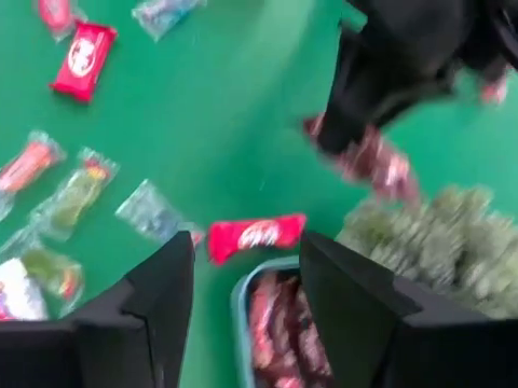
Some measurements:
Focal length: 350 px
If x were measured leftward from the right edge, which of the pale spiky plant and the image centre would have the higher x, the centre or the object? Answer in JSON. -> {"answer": "the centre"}
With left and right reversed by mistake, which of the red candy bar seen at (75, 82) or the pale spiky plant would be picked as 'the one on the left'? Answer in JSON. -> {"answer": "the pale spiky plant"}
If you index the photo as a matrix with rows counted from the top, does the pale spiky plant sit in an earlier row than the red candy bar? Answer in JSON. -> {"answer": "no"}
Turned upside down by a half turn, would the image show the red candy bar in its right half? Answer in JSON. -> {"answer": "yes"}
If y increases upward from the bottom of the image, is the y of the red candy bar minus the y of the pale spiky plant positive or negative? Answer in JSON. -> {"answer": "positive"}
